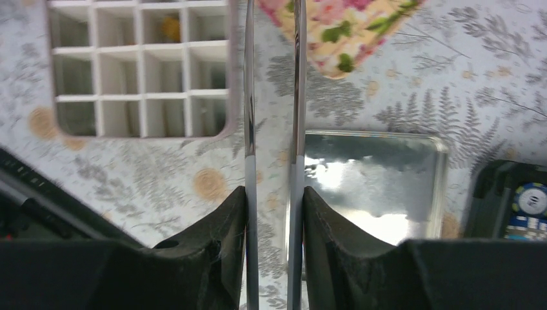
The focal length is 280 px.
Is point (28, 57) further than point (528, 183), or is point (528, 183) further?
point (28, 57)

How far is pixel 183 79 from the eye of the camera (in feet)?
1.068

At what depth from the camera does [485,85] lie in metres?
0.322

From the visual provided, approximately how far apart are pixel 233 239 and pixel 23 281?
0.053 metres

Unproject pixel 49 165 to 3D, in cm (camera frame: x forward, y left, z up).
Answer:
(34.5, 28.3, -0.9)

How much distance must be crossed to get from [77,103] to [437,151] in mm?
417

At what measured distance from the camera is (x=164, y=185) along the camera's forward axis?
0.344 metres

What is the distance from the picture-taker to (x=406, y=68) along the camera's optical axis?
0.322 meters

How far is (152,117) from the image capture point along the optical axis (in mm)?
296

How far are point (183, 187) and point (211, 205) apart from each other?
0.041 metres

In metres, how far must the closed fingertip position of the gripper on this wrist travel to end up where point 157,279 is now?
0.111

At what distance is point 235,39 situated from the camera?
0.298m

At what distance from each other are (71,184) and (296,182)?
1.118 ft

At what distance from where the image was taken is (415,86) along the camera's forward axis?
0.324 metres

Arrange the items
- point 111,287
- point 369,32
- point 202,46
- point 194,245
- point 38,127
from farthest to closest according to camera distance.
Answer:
point 38,127 > point 369,32 > point 202,46 > point 194,245 > point 111,287

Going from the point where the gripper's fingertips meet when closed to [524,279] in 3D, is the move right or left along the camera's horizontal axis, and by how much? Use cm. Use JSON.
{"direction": "right", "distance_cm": 2.8}

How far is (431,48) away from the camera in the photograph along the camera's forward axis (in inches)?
12.56

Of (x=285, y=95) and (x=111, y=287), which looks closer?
(x=111, y=287)

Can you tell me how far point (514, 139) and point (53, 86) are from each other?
0.513m

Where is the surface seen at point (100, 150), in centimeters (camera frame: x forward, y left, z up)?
(34.1, 21.6, 0.9)

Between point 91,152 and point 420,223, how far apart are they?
41.4 cm

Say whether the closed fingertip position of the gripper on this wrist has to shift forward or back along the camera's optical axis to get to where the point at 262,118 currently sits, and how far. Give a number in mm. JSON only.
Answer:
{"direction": "forward", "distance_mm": 183}

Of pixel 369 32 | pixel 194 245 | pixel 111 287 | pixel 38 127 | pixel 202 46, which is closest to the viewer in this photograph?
pixel 111 287

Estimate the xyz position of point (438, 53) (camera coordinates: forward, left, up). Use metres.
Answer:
(0.319, -0.187, 0.120)

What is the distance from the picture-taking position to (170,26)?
0.290 meters

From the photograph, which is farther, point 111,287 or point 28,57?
point 28,57

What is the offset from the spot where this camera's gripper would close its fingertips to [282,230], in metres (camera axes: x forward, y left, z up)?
(0.197, -0.008, -0.071)
